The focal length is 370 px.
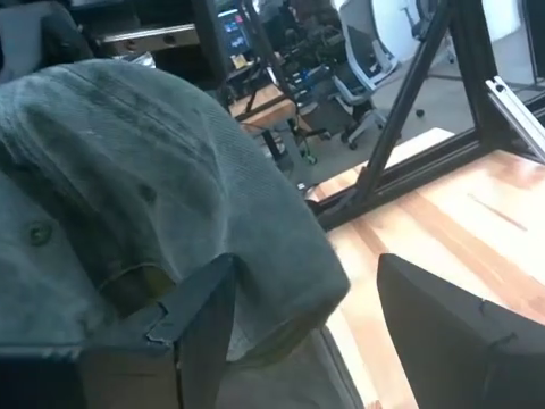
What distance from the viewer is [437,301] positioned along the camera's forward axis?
2.91 inches

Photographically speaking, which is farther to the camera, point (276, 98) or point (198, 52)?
point (276, 98)

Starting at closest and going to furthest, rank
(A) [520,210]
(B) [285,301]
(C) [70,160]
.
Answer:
(B) [285,301] → (C) [70,160] → (A) [520,210]

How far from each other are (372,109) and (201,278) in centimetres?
334.6

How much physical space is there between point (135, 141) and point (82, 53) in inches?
3.11

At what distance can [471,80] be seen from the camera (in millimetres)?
519

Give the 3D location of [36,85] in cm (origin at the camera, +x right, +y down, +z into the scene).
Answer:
(-8.5, -4.3, 13.3)

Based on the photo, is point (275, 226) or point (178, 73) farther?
point (178, 73)

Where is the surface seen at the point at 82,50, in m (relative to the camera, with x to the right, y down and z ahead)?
(-0.090, -0.073, 0.174)

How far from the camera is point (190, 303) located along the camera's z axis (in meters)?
0.073

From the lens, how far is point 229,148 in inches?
4.58

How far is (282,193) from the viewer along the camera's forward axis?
0.362 ft

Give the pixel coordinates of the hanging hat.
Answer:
(105,194)

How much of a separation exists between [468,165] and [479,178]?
5.0 centimetres

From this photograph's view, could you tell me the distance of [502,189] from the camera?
470 mm

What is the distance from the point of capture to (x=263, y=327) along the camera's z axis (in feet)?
0.349

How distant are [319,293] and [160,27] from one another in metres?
0.147

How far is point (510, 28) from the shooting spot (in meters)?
3.190
